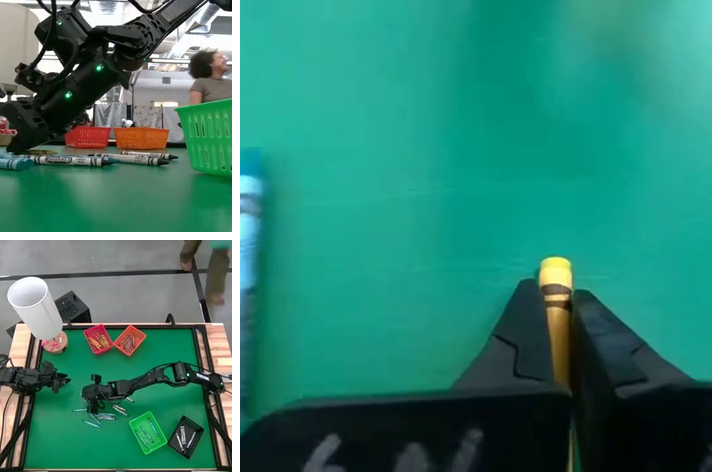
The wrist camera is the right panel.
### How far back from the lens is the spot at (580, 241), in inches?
4.6 in

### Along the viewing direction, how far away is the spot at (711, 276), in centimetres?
11.5 cm

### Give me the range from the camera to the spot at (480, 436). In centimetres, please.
3.6 cm

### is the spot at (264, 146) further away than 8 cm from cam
Yes

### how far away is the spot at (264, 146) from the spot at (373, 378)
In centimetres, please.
7.1 cm

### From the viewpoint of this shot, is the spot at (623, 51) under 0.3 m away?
Yes

